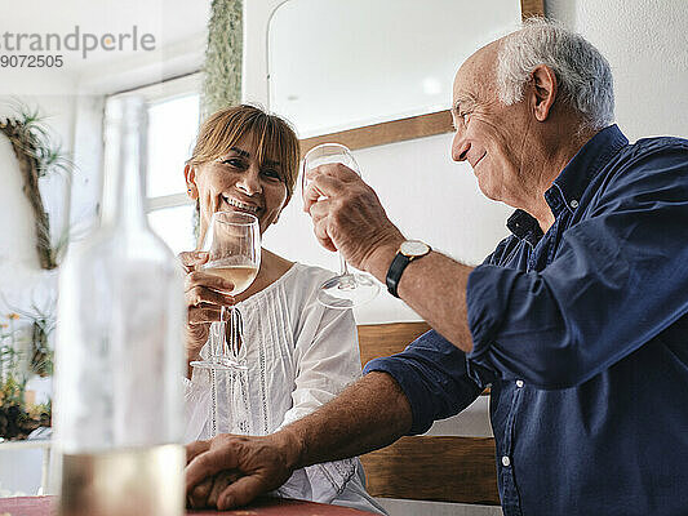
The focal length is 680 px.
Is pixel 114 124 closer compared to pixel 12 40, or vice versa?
pixel 114 124

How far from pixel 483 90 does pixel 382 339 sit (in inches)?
29.1

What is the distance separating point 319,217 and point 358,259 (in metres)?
0.10

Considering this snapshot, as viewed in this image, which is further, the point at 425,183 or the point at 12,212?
the point at 12,212

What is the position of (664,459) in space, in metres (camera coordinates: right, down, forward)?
(0.46, 0.29, 0.98)

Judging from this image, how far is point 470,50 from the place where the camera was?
6.11 feet

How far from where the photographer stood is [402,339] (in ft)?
5.79

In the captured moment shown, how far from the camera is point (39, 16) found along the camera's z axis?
3713mm

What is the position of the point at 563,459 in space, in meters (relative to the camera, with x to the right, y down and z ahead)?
(0.35, 0.32, 1.08)

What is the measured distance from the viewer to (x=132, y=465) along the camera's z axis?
13.5 inches

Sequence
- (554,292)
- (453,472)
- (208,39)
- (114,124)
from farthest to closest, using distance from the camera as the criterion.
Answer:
(208,39), (453,472), (554,292), (114,124)

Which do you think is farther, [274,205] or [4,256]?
[4,256]

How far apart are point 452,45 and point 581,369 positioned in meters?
1.27

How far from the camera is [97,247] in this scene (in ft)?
1.23

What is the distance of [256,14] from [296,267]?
1051mm

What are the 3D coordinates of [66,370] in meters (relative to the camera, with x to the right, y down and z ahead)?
(-0.15, 0.06, 0.36)

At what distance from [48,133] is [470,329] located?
3.62 meters

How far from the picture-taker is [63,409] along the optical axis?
0.36 metres

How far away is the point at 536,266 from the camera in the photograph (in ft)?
4.09

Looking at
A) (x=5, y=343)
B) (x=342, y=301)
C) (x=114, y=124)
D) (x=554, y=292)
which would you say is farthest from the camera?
(x=5, y=343)

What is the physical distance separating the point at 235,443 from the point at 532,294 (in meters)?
0.45

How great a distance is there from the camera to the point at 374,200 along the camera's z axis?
1.03m

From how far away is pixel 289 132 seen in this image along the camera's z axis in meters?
1.78
